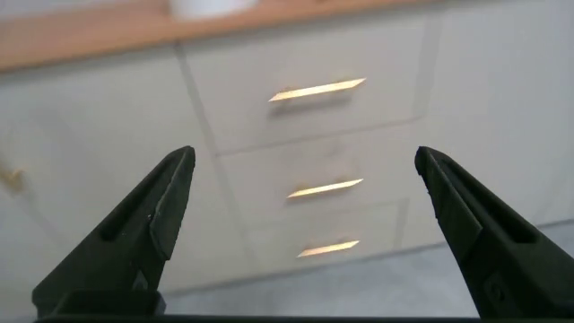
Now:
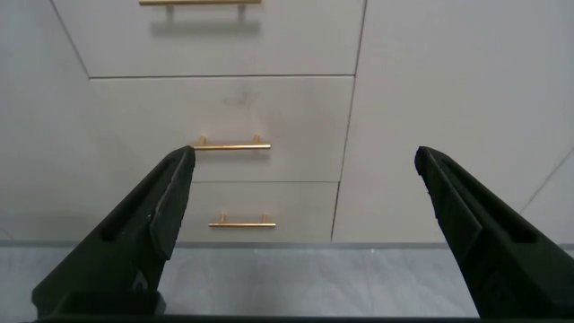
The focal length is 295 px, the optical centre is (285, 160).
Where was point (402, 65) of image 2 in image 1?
[448, 107]
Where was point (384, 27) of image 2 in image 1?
[435, 86]
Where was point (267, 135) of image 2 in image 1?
[352, 174]
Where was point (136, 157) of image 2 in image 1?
[246, 211]
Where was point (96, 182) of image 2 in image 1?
[208, 239]
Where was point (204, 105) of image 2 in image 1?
[306, 161]
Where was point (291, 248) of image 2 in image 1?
[362, 262]
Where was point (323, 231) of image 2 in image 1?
[389, 241]
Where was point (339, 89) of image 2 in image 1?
[405, 131]
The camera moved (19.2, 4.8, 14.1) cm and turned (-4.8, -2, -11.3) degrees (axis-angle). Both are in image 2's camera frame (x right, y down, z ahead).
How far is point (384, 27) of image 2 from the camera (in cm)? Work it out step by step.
Same point in image 1: (435, 86)
Lens distortion: small
Corrected for the turn = (435, 86) rotated by (4.8, 2, 11.3) degrees = (466, 91)
Disparity in x = 466 - 384 = 82 px
Pixels from centre = 466 - 285 = 181 px
Depth = (focal length × move right - pixels from centre × move ahead) / disparity = (295 × 19.2 - 181 × 14.1) / 82 = (5664 - 2552.1) / 82 = 3111.9 / 82 = 38.0 cm
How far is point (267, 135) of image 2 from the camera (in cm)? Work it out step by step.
Same point in image 1: (352, 174)
Lens distortion: small
Corrected for the turn = (352, 174) rotated by (4.8, 2, 11.3) degrees = (361, 163)
Disparity in x = 361 - 267 = 94 px
Pixels from centre = 361 - 285 = 76 px
Depth = (focal length × move right - pixels from centre × move ahead) / disparity = (295 × 19.2 - 76 × 14.1) / 94 = (5664 - 1071.6) / 94 = 4592.4 / 94 = 48.9 cm
